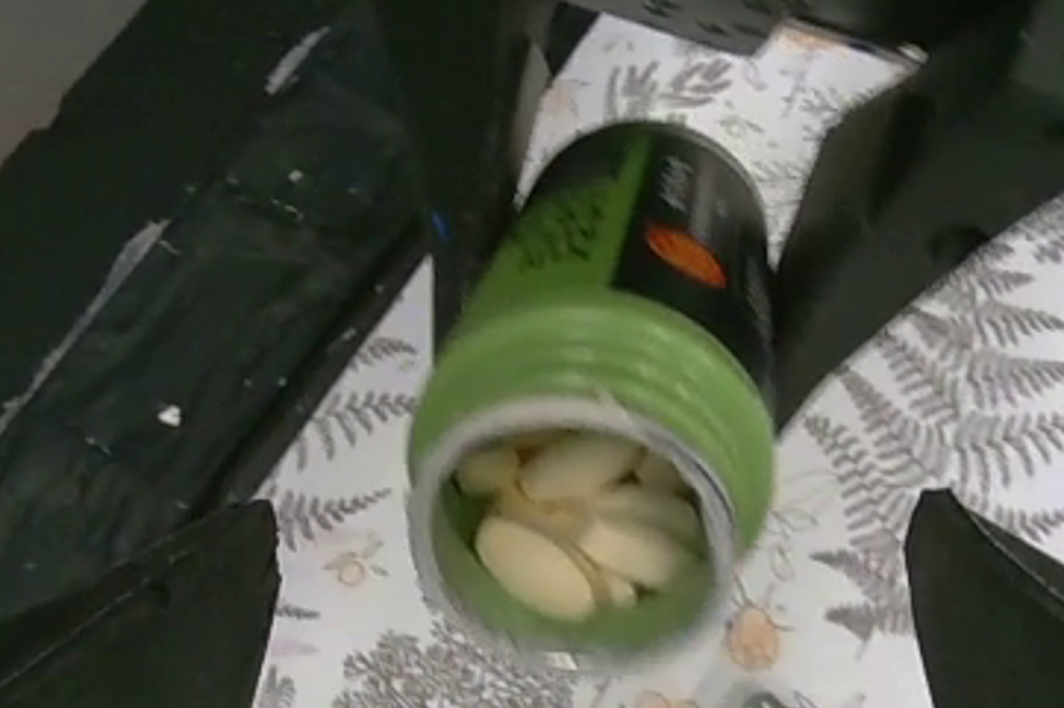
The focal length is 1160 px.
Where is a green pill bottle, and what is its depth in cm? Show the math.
Position in the image: (618, 312)
Opposite edges: (424, 395), (771, 395)
Apparent size = 771 - 424 = 347 px
True size ≈ 4.5 cm
Distance = focal length · true size / apparent size = 1160 · 4.5 / 347 = 15.0 cm
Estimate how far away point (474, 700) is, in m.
0.348
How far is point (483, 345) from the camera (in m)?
0.146
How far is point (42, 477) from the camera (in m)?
0.353
